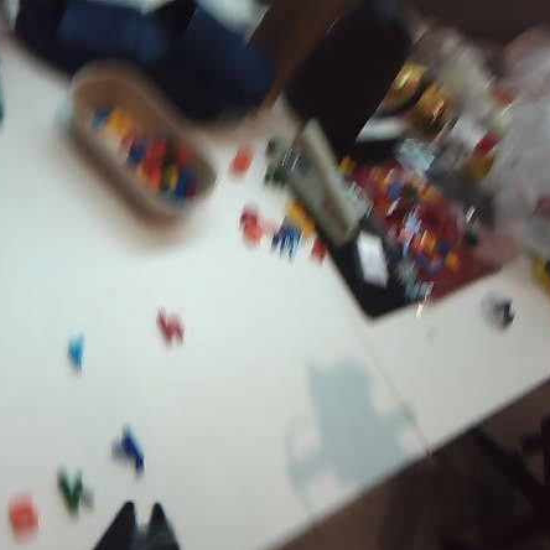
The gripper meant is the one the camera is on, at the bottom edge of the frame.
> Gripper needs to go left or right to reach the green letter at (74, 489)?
left
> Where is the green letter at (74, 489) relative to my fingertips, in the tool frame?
3.6 inches left, 10.8 inches down and 10.1 inches forward
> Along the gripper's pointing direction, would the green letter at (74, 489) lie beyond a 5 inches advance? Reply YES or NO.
YES
